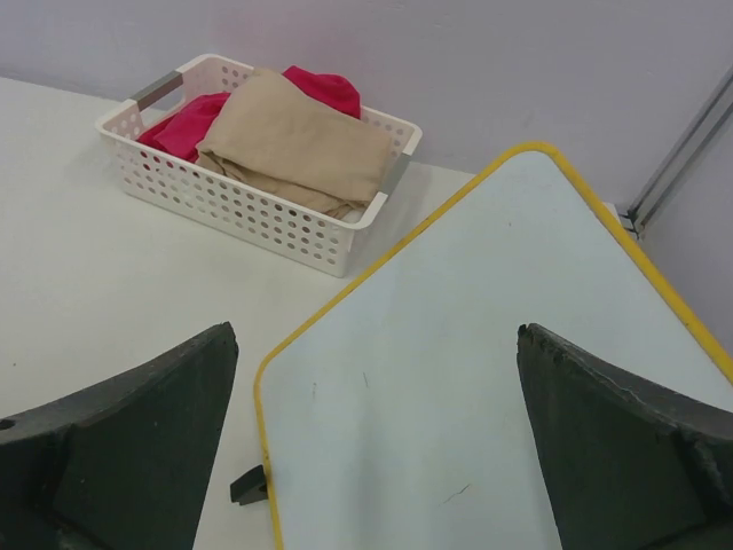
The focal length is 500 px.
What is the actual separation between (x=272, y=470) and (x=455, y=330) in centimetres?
17.0

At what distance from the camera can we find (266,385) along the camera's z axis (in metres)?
0.379

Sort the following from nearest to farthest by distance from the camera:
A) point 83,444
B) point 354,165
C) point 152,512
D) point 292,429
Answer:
point 83,444 → point 152,512 → point 292,429 → point 354,165

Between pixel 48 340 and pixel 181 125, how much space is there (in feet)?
0.844

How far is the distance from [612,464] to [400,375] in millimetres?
209

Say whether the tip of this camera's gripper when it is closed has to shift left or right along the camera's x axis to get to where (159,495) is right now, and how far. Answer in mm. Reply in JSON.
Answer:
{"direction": "left", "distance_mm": 44}

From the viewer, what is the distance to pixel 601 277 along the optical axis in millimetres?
229

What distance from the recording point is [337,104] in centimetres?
57.7

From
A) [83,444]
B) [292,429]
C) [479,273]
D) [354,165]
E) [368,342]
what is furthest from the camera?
[354,165]

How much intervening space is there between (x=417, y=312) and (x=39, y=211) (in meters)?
0.431

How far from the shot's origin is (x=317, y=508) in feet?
1.000

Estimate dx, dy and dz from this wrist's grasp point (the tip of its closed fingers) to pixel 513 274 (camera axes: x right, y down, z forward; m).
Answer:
(0.076, -0.018, 0.113)

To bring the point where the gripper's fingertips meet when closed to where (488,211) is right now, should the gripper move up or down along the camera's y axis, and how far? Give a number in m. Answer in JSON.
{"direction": "up", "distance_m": 0.054}

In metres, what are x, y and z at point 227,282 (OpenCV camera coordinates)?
(-0.136, 0.007, 0.489)

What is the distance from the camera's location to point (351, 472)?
0.968 ft

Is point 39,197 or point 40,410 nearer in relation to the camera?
point 40,410

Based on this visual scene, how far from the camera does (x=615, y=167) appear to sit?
67.7 cm

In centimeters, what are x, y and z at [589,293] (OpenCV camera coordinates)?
(10.6, 0.9, 23.1)

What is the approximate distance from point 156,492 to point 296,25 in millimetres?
596

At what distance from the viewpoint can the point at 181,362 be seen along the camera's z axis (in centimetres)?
11.1

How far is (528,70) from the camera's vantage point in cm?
59.5

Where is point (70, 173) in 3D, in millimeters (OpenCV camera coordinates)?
(-329, -113, 557)

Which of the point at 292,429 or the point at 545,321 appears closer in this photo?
the point at 545,321

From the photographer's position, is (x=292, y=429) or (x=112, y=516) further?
(x=292, y=429)

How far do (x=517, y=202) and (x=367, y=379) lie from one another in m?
0.140

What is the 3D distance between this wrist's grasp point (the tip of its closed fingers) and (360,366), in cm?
17.5

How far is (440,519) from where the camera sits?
24.6 centimetres
